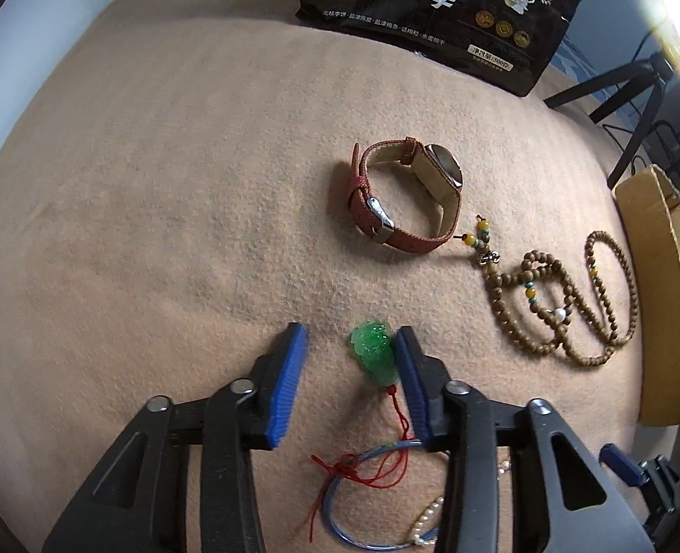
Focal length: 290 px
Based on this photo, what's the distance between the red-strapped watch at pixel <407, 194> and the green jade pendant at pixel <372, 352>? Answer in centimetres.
About 8.2 cm.
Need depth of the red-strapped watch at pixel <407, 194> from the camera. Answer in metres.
About 0.144 m.
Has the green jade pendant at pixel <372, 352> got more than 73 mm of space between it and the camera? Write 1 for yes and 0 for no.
1
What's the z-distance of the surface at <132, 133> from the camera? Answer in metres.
About 0.127 m.
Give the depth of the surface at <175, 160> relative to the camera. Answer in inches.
About 5.0 in.
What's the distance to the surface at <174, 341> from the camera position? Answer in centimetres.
About 10.9 cm.
